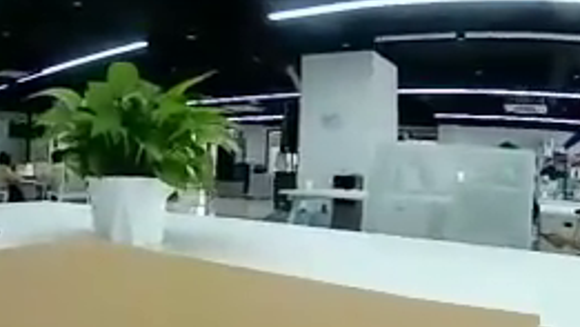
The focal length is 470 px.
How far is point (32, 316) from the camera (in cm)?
15.0
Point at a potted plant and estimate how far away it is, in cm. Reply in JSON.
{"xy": [130, 134], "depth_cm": 76.8}
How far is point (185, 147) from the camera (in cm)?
82.2
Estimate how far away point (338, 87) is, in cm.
518.7
